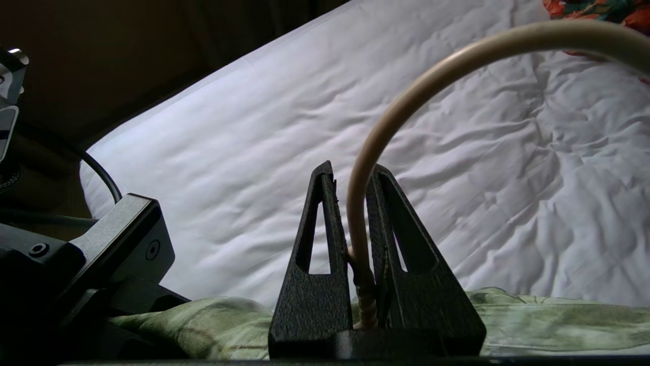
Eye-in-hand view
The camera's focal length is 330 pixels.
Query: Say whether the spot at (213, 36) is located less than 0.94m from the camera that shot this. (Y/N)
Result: N
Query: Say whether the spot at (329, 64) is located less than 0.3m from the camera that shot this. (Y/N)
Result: N
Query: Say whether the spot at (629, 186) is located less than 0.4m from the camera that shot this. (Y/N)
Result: N
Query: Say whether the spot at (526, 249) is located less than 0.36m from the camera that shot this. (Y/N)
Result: N
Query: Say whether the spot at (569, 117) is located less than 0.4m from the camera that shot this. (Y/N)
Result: N
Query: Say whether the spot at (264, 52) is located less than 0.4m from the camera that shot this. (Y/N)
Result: N
